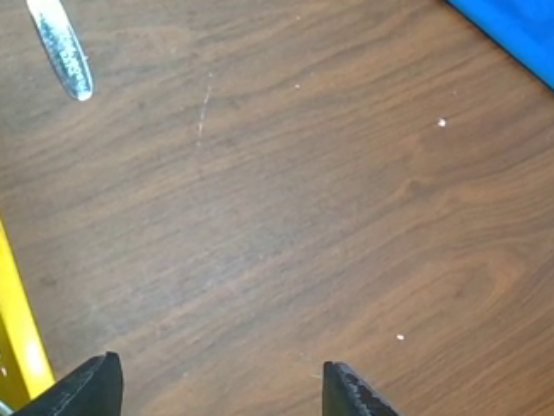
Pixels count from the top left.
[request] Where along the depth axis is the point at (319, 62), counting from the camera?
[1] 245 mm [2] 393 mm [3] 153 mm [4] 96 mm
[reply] [2]
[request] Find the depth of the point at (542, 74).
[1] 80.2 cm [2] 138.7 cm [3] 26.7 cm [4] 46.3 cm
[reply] [4]
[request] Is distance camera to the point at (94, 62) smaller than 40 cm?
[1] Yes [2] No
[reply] [1]
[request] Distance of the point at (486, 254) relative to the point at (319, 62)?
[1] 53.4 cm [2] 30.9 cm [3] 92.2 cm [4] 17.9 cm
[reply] [4]
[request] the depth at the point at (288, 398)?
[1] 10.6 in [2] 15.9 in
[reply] [2]
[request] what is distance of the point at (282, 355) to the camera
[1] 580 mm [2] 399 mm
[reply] [2]
